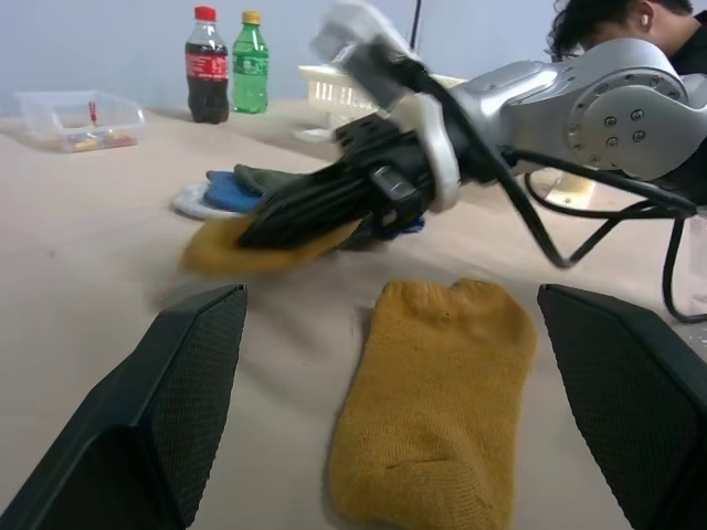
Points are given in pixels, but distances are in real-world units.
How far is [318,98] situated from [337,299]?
1.240 feet

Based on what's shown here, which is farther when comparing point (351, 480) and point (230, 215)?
point (230, 215)

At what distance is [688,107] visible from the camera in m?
0.212

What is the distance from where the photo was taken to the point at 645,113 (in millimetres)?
216

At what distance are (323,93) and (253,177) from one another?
0.215 metres

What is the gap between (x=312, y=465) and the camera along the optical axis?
172 mm

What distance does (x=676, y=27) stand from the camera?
88.9cm

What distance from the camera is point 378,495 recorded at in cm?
14.9

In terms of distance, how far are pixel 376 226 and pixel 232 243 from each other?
0.271ft

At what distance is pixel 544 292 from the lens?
3.91 inches

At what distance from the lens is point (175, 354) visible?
2.60 inches

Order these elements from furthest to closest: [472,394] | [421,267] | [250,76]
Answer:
1. [250,76]
2. [421,267]
3. [472,394]

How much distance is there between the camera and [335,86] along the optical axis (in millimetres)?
539

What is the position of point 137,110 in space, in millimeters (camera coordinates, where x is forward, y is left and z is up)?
(541, 273, 198)

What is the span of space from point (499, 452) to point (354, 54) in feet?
0.662

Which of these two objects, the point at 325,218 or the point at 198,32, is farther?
the point at 198,32

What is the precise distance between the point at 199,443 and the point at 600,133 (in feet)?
0.791

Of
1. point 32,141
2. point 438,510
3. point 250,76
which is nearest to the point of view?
point 438,510

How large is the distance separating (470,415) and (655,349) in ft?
0.450

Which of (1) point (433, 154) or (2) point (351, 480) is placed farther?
(1) point (433, 154)

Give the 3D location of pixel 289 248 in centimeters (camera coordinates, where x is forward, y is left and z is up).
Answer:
(24.8, 3.7, 1.1)

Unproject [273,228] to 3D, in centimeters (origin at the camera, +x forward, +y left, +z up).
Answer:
(24.0, 4.5, 2.2)

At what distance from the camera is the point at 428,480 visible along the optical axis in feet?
0.495
